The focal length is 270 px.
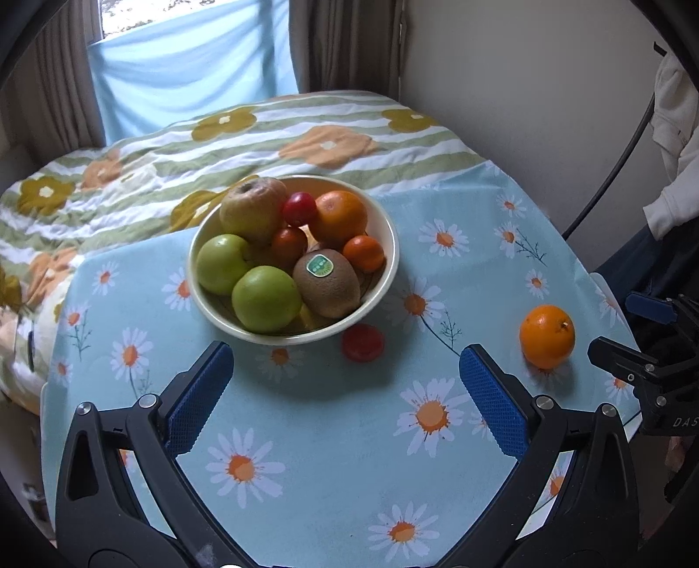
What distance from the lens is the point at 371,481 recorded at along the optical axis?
150 millimetres

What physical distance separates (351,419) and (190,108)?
1.553 metres

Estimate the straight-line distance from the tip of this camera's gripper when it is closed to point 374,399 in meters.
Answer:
0.093

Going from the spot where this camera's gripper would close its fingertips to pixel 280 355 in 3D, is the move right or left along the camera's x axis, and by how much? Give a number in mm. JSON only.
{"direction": "left", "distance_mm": 56}

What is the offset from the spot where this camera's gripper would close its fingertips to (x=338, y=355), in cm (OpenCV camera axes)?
(-0.8, 3.8, 8.1)

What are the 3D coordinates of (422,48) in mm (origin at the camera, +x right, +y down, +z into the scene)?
(350, -1023, 917)

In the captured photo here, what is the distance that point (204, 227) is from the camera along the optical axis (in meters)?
0.247

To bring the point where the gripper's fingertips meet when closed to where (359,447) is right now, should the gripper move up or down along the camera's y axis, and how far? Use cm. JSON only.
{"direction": "down", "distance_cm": 9.9}

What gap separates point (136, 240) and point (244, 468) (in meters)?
0.628

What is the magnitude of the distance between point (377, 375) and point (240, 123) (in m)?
0.968

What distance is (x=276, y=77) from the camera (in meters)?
1.167

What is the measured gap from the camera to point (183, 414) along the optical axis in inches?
2.47

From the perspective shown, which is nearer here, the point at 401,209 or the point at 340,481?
the point at 340,481

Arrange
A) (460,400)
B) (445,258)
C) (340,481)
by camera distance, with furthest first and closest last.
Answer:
(445,258)
(460,400)
(340,481)

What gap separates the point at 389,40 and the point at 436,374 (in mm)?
1487

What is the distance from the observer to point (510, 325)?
0.230 meters

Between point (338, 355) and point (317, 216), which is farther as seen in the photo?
point (317, 216)

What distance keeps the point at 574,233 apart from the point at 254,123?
1136 millimetres

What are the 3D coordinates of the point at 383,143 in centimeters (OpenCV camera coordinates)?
(10.9, -38.1, 76.6)

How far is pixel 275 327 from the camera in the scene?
0.183m

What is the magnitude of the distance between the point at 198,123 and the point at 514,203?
1100mm

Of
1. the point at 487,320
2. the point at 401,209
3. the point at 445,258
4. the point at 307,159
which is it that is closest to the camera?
the point at 487,320

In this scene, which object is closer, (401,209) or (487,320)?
(487,320)

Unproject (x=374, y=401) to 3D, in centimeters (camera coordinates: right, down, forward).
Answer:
(2.1, 10.4, 18.9)

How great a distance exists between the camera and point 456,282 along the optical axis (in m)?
0.260

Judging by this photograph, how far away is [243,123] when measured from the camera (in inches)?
32.57

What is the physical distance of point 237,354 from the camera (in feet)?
0.677
